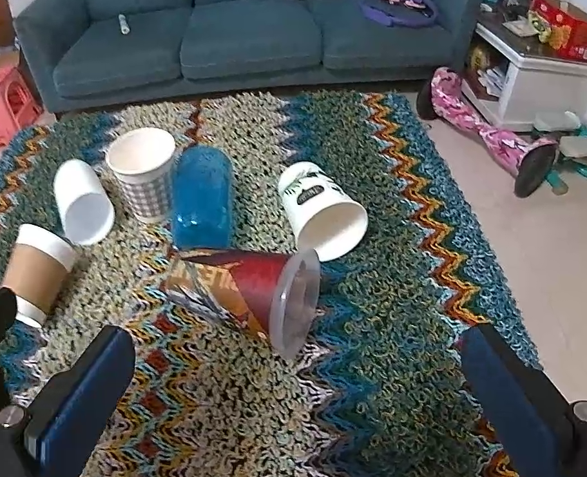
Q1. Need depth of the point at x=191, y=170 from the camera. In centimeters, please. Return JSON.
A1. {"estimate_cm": 37}

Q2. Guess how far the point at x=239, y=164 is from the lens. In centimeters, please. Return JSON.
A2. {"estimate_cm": 48}

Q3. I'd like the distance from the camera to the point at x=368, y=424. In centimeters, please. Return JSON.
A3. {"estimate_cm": 28}

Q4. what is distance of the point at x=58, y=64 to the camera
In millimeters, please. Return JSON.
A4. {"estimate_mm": 1360}

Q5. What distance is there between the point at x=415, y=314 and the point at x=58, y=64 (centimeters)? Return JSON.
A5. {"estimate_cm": 170}

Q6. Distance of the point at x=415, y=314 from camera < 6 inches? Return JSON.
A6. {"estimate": false}

